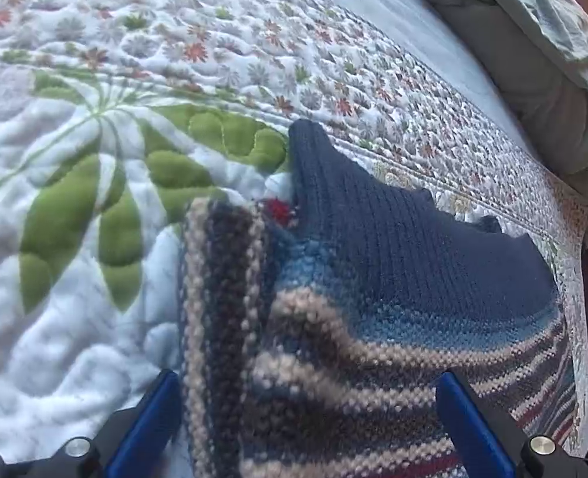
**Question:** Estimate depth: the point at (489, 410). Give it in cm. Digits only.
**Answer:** 8.0

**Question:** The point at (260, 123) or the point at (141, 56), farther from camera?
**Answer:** point at (260, 123)

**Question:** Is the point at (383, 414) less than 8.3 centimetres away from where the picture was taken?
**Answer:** No.

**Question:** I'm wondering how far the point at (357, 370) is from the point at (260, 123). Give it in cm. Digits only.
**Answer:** 12.3

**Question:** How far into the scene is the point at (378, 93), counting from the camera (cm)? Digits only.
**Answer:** 26.9

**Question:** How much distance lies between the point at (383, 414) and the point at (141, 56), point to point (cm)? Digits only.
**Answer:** 18.6

